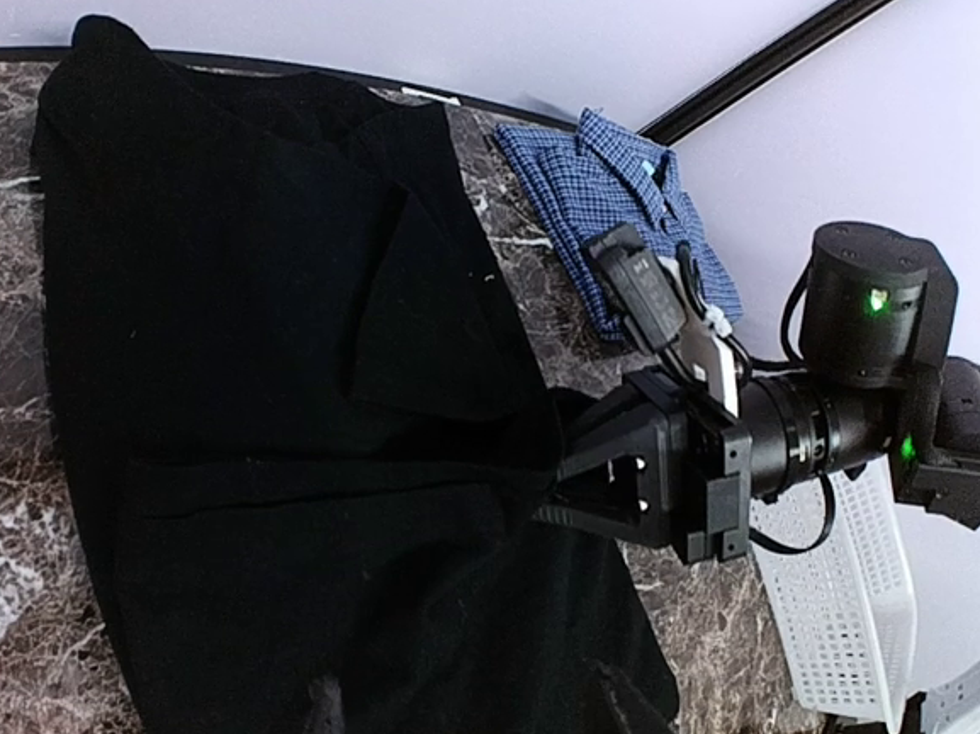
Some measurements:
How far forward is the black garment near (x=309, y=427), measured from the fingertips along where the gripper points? Approx. 138 millimetres.
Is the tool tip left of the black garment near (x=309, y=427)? No.
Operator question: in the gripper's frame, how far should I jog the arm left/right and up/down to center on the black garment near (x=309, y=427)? Left: 60 millimetres and down: 20 millimetres.
